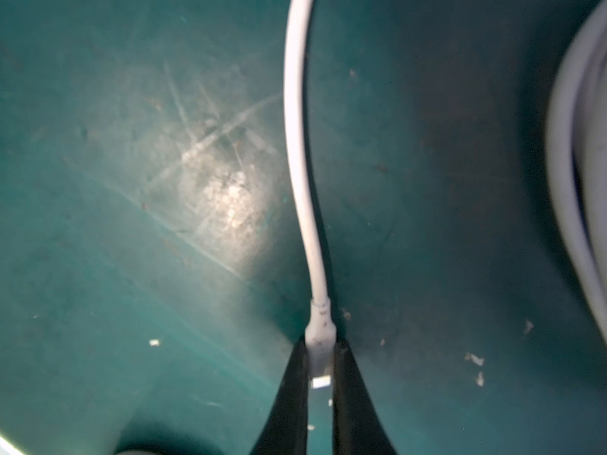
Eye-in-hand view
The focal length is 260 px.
Along the camera's viewing axis, the spot at (194, 207) is 8.3 centimeters out.
The estimated distance from the spot at (148, 289) to the spot at (194, 207) is 3.6 centimeters.
Seen from the camera, the spot at (92, 336) lies at a depth of 10.4 centimeters.
The depth at the spot at (148, 289) is 9.5 centimeters.
In this image, the depth of the spot at (173, 158) is roughly 7.8 centimeters.
